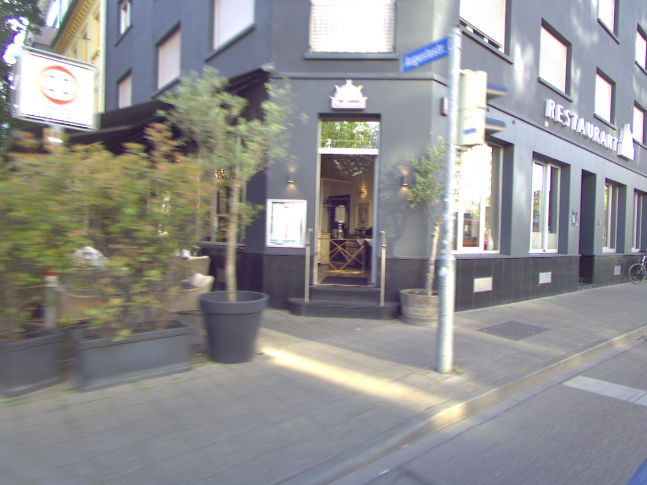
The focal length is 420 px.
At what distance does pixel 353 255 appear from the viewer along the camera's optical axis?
1225 centimetres

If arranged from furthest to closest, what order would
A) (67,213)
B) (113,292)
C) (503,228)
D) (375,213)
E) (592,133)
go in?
1. (592,133)
2. (503,228)
3. (375,213)
4. (67,213)
5. (113,292)

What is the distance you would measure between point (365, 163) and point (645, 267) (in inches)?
480

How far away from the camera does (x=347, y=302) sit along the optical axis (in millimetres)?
6966

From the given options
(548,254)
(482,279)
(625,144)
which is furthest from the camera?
(625,144)

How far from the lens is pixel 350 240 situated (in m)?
12.5

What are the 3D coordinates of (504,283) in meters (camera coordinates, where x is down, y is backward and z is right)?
(0.83, -8.75, 3.79)

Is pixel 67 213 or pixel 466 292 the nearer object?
pixel 67 213

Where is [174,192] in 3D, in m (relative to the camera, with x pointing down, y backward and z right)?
(-0.49, -4.26, -1.50)

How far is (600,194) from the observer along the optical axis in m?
12.5

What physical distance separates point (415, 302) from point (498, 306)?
2.78 meters

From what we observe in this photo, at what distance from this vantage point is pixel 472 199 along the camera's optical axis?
9.92 meters

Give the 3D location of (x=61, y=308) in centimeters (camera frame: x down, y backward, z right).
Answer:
(58, -397, -243)

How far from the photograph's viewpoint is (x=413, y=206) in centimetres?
713

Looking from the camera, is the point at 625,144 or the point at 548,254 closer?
the point at 548,254

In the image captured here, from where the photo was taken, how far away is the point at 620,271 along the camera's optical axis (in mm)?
13985

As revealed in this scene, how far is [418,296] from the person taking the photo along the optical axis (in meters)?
6.36

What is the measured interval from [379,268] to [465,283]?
5.90ft

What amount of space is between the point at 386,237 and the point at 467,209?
375 cm

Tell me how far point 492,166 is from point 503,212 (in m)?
1.09

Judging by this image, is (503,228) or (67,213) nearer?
(67,213)

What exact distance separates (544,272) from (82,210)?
9.98 metres

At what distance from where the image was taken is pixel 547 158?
422 inches
